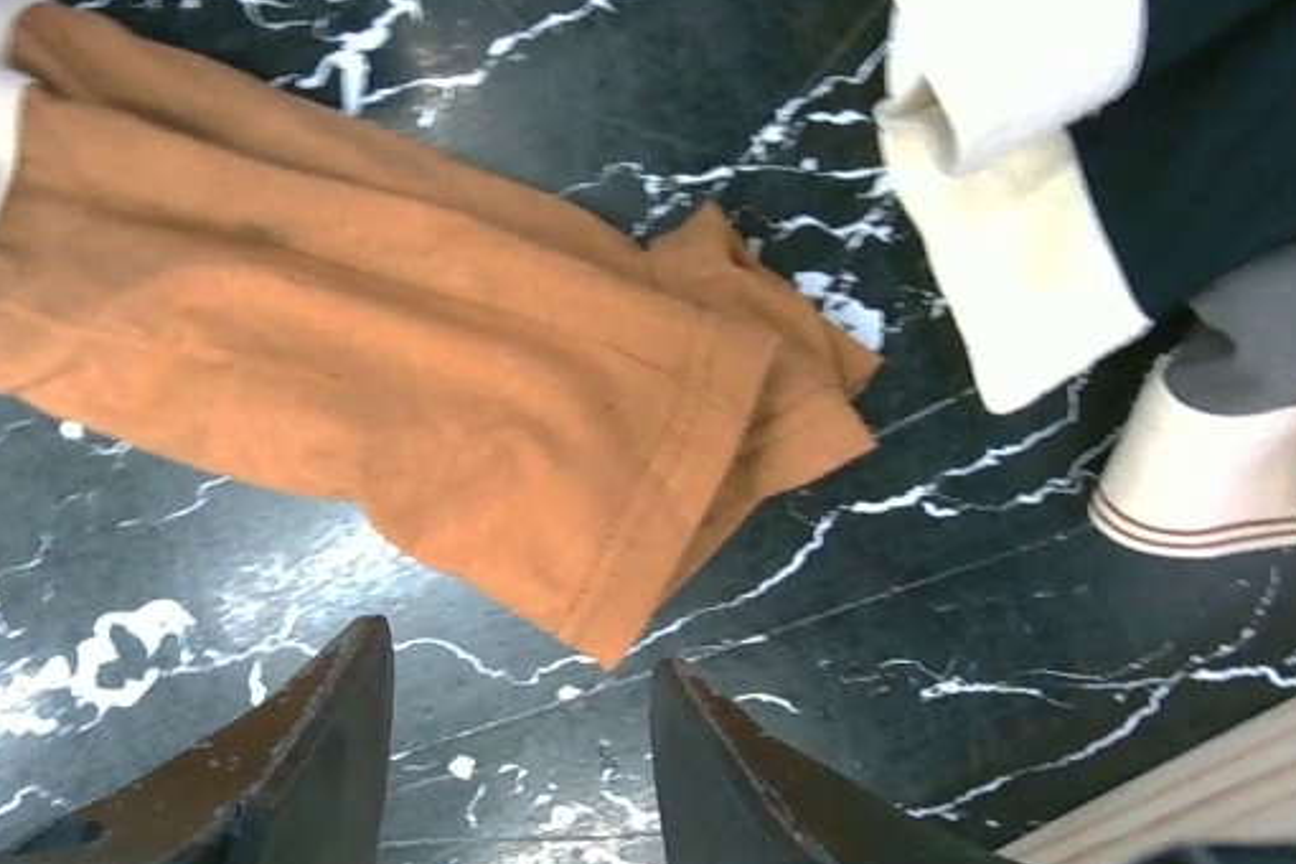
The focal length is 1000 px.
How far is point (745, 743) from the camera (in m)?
0.106
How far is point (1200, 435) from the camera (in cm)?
19.4
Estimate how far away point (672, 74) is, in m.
0.219
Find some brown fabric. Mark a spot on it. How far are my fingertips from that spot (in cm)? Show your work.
Where the fingertips would meet: pixel (516, 677), depth ≈ 14.9 cm
Brown fabric: pixel (260, 288), depth ≈ 21.2 cm
Ahead = object depth - fingertip depth = 21.2 - 14.9 = 6.3 cm
Right of the fingertips ≈ -5.5 cm
Down from the fingertips ≈ -7.5 cm
Distance = sqrt(ahead^2 + right^2 + down^2) = sqrt(6.3^2 + (-5.5)^2 + (-7.5)^2) = 11.2 cm
